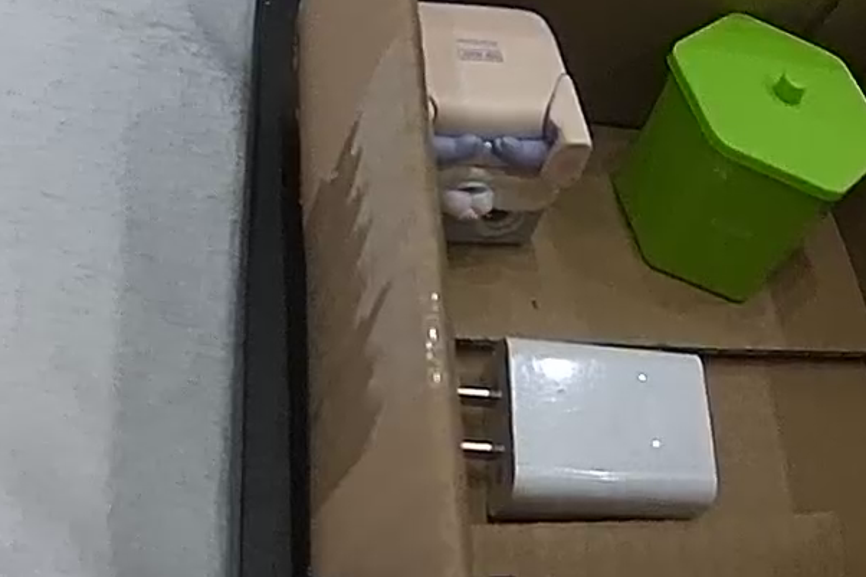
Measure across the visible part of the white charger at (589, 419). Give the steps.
Actual size: about 3.7 cm
Edge pixels: (588, 346), (591, 521)
Size in the image = sqrt((591 - 588)^2 + (521 - 346)^2) = 175 px
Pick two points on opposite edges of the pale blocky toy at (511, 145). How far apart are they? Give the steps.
Actual size: about 5.1 cm
Edge pixels: (493, 6), (523, 230)
Size in the image = sqrt((523 - 493)^2 + (230 - 6)^2) = 226 px
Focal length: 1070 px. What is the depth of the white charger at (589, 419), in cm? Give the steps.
Distance from the camera = focal length * actual size / size in the image = 1070 * 3.7 / 175 = 22.6 cm
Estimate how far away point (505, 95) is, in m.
0.217
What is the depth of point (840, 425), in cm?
25.8
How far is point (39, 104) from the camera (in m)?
0.250
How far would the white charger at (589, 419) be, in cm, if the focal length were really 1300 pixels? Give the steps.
Distance from the camera = focal length * actual size / size in the image = 1300 * 3.7 / 175 = 27.5 cm
